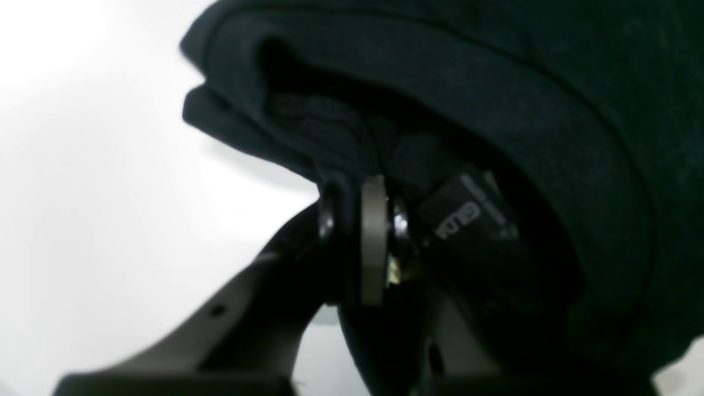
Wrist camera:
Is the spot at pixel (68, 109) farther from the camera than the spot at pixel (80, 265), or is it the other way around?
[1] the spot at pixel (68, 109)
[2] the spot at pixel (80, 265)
[2] the spot at pixel (80, 265)
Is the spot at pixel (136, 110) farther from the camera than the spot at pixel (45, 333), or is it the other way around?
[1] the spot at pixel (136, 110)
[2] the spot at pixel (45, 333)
[2] the spot at pixel (45, 333)
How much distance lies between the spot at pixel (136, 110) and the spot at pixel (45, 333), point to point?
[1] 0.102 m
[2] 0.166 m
[2] 0.166 m
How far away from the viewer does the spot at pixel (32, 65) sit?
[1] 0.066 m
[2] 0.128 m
[2] 0.128 m
